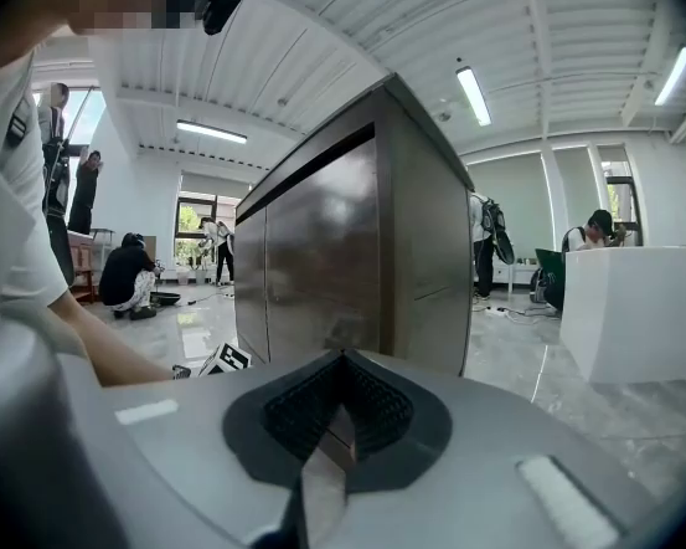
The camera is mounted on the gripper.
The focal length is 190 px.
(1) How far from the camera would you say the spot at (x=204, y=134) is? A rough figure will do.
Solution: 2.51 meters
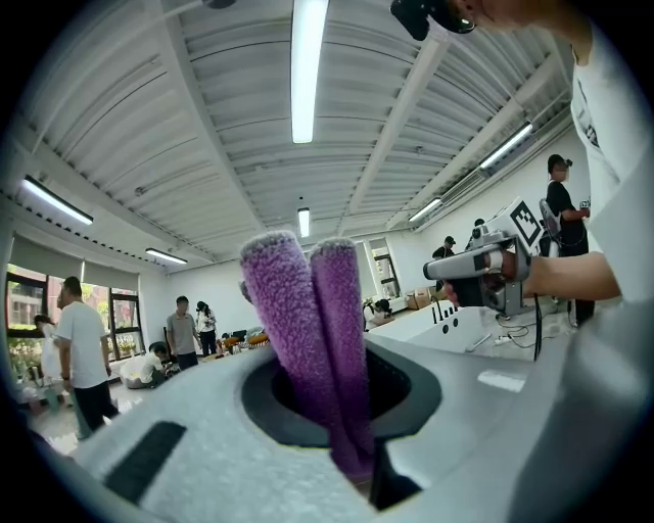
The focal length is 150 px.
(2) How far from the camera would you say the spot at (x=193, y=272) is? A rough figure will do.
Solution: 3.76 meters
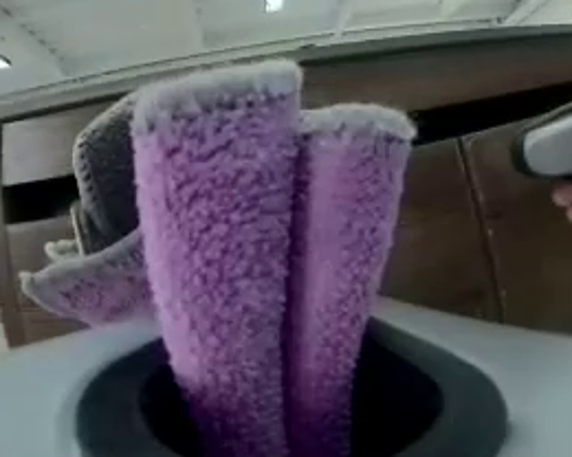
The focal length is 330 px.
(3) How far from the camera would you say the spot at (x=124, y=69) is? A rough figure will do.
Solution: 3.78 meters
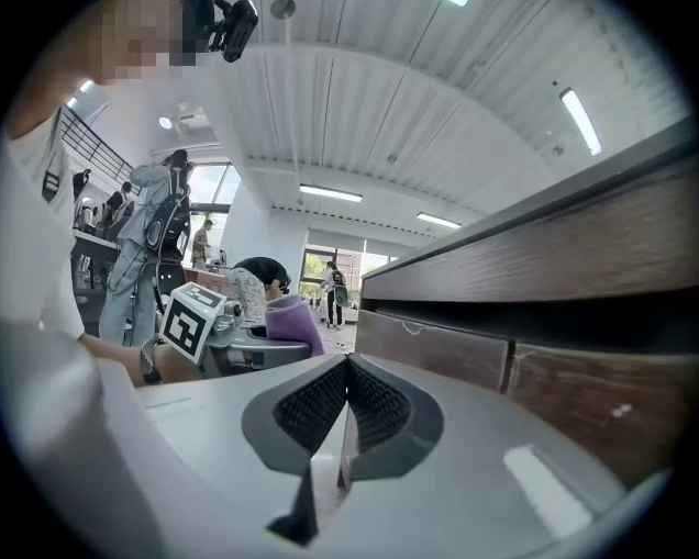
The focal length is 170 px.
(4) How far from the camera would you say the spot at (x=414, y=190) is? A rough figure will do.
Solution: 2.83 meters
